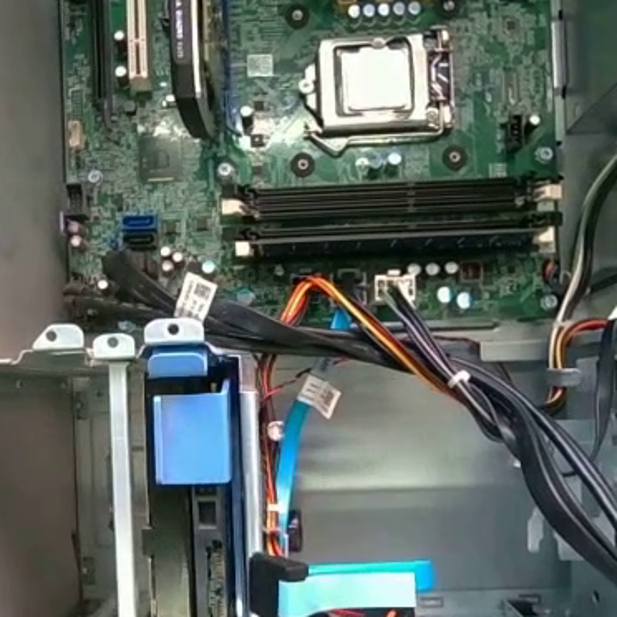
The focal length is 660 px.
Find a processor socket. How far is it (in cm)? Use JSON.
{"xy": [378, 87], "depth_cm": 32.1}
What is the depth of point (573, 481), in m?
0.253
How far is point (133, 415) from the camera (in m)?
0.202
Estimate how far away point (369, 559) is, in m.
0.346
